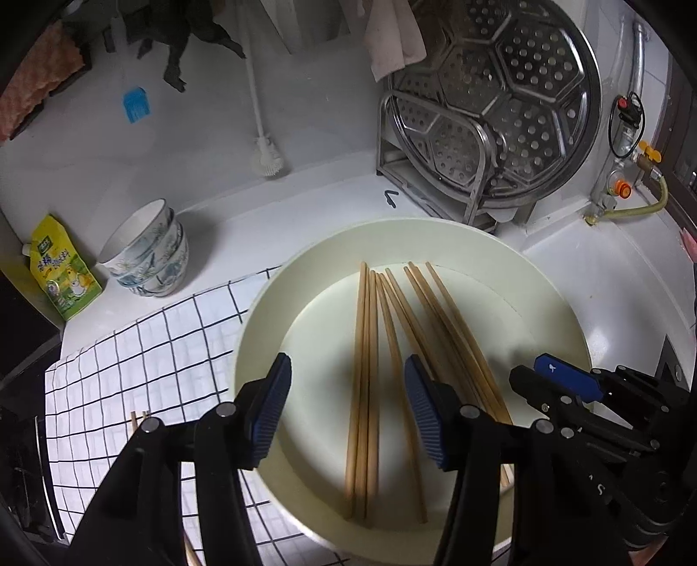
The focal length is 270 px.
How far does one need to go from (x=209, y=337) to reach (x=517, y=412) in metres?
0.33

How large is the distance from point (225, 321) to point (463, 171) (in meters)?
0.34

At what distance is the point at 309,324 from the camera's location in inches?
9.93

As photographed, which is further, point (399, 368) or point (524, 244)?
point (524, 244)

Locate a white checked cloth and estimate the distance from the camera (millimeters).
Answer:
(153, 348), 255 millimeters

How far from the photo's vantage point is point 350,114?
1.185 ft

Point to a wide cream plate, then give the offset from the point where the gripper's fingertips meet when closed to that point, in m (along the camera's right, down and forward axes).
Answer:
[270,305], offset (-0.064, -0.024, 0.084)

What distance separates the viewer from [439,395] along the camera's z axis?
0.08 m

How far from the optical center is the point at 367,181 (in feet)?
1.45

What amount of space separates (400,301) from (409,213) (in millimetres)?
184

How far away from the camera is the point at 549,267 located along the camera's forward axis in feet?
1.04

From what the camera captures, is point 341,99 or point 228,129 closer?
point 228,129

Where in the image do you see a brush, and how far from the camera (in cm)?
(266, 157), 34.2 cm

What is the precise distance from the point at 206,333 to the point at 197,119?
0.28m

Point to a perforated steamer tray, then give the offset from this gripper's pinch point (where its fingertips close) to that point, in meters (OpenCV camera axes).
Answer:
(492, 100), offset (0.157, -0.241, 0.070)

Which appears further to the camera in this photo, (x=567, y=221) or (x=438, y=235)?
(x=567, y=221)

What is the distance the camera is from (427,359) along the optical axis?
0.23 m

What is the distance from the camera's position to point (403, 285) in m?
0.27

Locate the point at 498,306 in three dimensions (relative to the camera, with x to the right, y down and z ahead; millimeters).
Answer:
(162, 16, 255)

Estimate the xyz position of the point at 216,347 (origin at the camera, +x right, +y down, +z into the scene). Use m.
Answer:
(-0.143, 0.061, 0.264)

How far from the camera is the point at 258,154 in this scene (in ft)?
1.11

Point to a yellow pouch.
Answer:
(61, 270)
